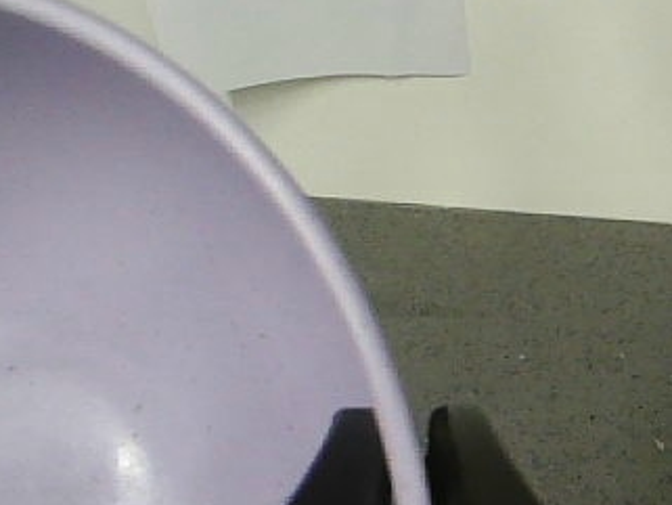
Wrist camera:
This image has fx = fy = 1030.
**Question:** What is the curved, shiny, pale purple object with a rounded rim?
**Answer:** A bowl

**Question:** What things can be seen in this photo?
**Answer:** A pale purple bowl, dark gripper fingers, a speckled grey surface, and white paper-like sheets are in view.

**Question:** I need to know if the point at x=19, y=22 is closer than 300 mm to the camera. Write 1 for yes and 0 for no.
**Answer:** 1

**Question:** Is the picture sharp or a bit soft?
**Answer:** It is a bit soft and grainy, with the gripper tips looking blurry.

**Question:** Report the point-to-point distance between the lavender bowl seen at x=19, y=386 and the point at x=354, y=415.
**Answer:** approximately 78 mm

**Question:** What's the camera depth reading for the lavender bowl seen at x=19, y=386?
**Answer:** approximately 171 mm

